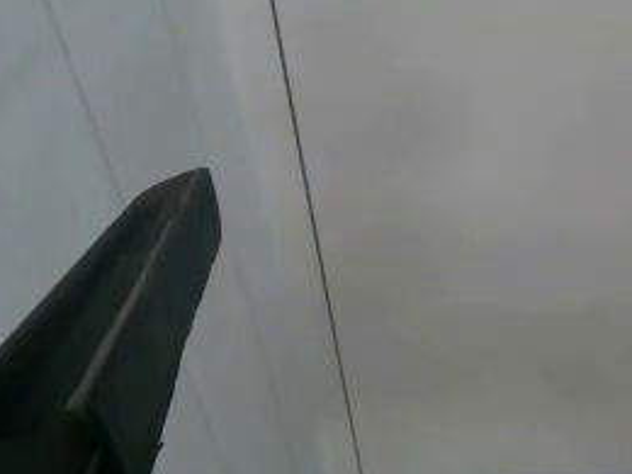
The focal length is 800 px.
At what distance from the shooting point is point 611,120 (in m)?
0.48

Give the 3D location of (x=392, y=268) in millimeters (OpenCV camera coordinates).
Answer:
(58, 23, 583)

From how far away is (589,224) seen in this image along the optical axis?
53.3 cm

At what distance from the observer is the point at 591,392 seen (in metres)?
0.66

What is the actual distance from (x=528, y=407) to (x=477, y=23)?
37.0 cm

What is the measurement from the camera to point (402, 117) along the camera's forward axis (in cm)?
49.4

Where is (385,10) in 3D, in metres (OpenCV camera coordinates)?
(0.041, -0.129, 0.450)

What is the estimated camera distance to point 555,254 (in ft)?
1.82

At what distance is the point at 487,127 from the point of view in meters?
0.49

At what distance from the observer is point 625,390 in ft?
2.13

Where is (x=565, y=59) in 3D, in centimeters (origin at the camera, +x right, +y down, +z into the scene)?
(14.9, -10.6, 45.3)

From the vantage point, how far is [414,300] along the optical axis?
1.972 feet

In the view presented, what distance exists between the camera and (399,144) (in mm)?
507
